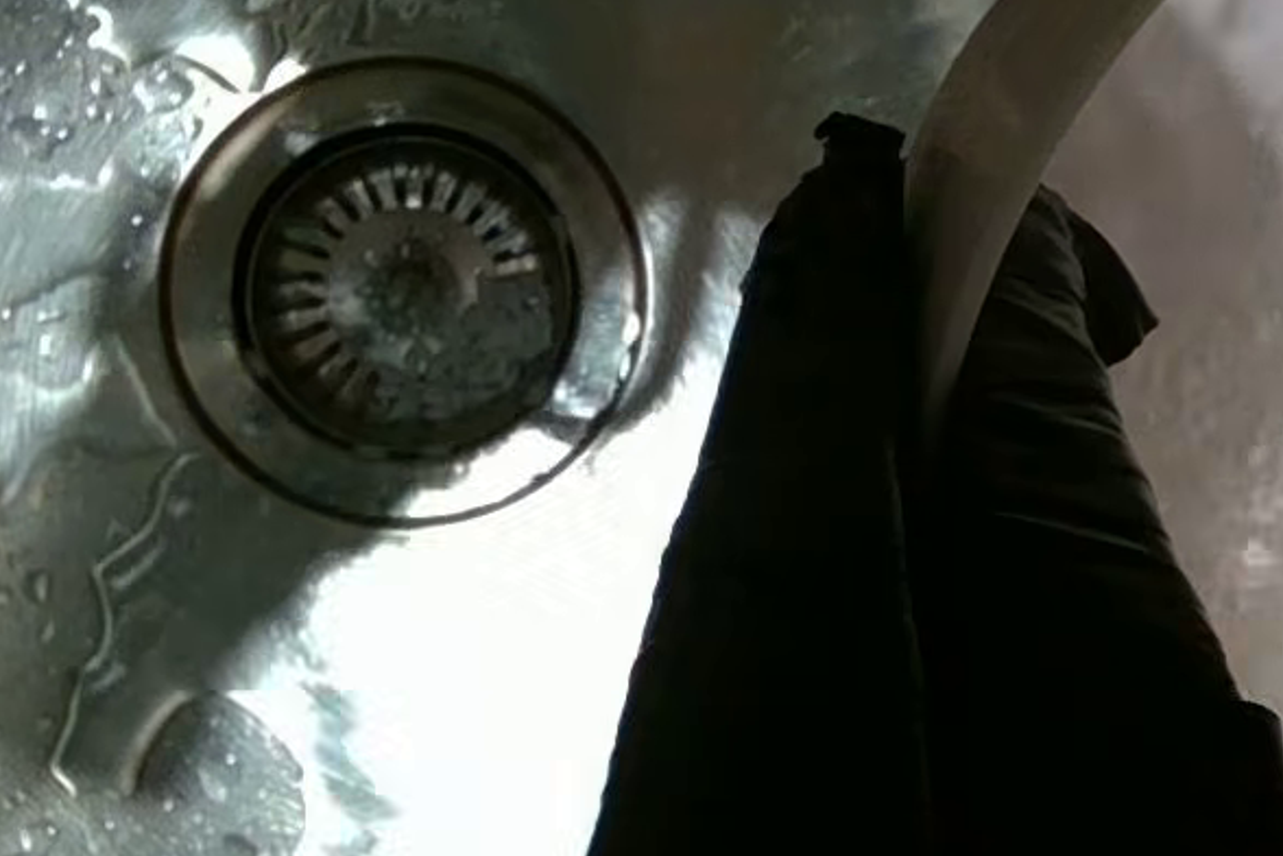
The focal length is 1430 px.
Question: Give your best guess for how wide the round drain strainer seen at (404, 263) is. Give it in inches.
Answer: I'd say 4.4 inches.

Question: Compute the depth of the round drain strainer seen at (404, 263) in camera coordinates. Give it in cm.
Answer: It's roughly 34.4 centimeters from the lens.

